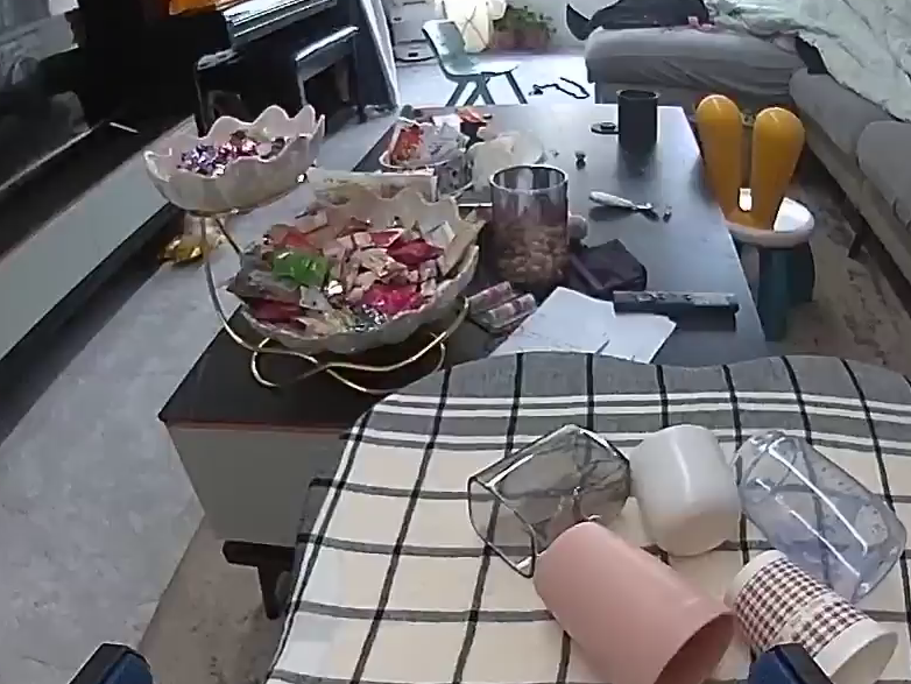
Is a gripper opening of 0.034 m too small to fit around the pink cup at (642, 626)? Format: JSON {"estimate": true}
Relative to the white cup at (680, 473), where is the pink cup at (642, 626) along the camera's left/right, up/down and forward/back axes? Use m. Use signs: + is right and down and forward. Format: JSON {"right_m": -0.048, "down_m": 0.076, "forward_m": -0.087}
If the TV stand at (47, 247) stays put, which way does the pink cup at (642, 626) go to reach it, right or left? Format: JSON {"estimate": "left"}
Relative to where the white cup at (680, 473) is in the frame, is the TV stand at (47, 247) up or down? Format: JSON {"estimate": "up"}
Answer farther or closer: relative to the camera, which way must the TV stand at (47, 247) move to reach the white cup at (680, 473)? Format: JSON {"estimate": "closer"}
